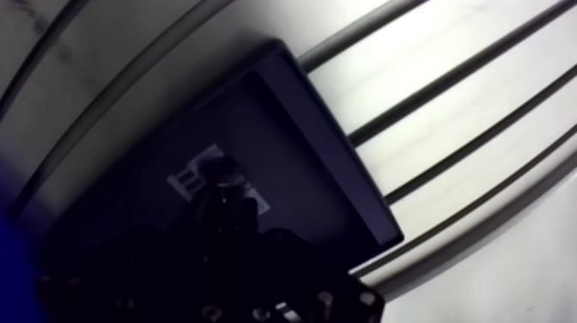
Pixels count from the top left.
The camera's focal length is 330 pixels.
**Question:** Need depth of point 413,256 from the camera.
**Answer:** About 9 in

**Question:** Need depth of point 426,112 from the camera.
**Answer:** About 7 in

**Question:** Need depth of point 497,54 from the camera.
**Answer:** About 6 in

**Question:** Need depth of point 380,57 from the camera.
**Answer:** About 6 in

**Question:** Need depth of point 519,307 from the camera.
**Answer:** About 11 in

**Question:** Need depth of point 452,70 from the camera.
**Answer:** About 6 in

